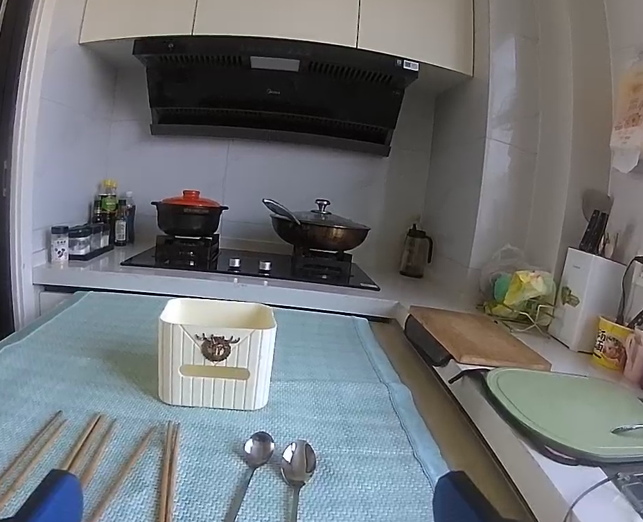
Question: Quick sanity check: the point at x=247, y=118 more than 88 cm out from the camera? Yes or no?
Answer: Yes.

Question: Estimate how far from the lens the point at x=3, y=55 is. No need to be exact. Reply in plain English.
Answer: Around 84 cm.

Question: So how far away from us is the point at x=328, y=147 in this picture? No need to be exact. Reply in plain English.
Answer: Roughly 162 cm.

